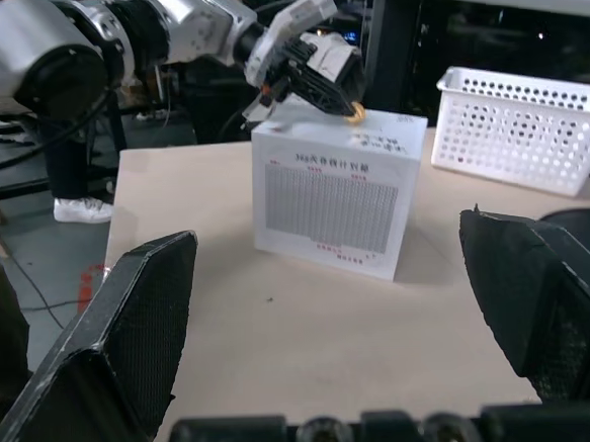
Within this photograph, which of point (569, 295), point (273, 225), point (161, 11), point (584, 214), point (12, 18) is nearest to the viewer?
point (569, 295)

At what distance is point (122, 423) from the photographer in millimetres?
64

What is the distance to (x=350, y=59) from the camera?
39.2cm

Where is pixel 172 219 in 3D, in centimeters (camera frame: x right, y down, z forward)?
(-15.7, -0.2, 50.7)

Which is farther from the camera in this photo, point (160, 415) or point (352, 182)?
point (352, 182)

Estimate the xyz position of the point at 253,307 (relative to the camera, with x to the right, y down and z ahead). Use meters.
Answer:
(-0.041, 0.086, 0.397)

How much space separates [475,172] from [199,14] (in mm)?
467

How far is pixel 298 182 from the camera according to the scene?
1.336 ft

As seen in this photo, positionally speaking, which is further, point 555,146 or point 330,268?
point 555,146

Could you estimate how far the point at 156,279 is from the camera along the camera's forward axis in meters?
0.076

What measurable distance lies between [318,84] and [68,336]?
383 mm

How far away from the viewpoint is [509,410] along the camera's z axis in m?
0.051

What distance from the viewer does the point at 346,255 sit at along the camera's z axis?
419 millimetres

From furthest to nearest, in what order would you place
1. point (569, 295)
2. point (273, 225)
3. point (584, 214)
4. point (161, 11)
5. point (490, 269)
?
1. point (584, 214)
2. point (273, 225)
3. point (161, 11)
4. point (490, 269)
5. point (569, 295)

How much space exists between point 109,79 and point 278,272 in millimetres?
251

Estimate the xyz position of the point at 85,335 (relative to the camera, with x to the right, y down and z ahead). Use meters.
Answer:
(-0.032, 0.017, 0.060)

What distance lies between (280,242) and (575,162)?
1.393ft

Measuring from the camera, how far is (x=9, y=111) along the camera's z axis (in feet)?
0.940

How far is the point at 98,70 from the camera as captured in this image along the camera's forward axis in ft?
0.995

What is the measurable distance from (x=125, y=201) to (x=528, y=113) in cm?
56.1

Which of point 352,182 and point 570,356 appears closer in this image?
point 570,356

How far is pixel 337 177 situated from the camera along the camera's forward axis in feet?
1.269

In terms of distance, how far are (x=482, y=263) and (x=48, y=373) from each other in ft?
0.278
